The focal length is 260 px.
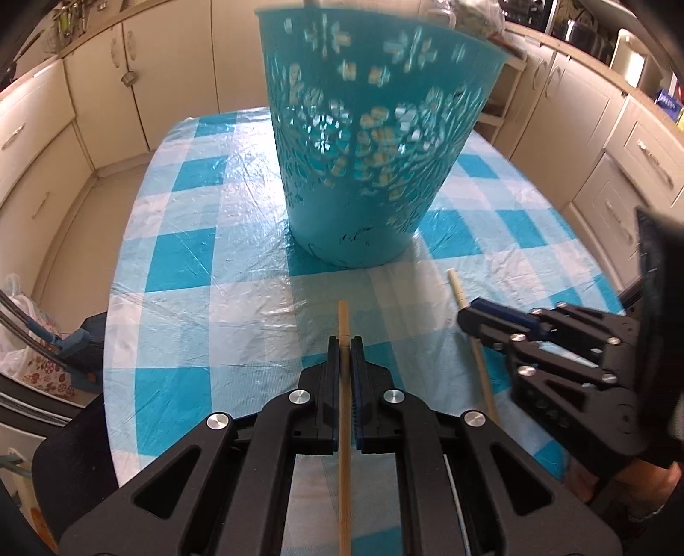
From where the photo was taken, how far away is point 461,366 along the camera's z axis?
0.491 ft

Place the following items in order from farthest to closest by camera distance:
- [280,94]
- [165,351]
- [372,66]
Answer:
[165,351] > [280,94] > [372,66]

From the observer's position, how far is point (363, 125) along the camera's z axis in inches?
3.56

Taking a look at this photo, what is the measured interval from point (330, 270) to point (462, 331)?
10.1cm

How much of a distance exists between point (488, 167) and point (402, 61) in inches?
12.08

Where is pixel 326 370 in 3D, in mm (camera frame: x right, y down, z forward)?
(-5, 34, 93)

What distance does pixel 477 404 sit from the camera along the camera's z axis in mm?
135

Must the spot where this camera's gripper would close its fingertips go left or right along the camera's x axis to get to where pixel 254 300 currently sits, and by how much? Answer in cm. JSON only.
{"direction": "left", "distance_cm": 5.5}

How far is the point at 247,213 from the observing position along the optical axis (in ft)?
0.666

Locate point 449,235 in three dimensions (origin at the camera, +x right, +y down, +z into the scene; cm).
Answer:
(9.6, -3.8, 21.5)

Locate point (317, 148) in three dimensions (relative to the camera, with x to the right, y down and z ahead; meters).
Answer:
(-0.010, -0.059, 0.108)

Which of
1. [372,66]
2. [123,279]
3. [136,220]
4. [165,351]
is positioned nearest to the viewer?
[372,66]

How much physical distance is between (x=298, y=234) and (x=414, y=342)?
0.107 meters

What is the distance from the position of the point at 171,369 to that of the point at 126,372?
37 mm

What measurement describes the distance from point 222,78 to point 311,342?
103.6 cm

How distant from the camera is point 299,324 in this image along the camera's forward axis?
0.157 m

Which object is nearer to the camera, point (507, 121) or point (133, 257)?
point (133, 257)

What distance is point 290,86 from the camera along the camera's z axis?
0.088 metres

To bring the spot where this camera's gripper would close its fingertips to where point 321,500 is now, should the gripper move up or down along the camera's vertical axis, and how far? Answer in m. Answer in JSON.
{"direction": "down", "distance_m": 0.080}

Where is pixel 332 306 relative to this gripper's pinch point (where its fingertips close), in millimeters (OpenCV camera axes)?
(-5, -16, 36)

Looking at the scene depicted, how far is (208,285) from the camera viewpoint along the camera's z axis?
16.3 centimetres

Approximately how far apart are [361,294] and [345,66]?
0.440ft

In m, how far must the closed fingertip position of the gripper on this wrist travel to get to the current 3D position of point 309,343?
0.027

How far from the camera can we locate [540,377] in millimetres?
86

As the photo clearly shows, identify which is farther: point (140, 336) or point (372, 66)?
point (140, 336)

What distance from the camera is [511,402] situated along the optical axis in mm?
135

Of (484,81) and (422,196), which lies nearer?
(484,81)
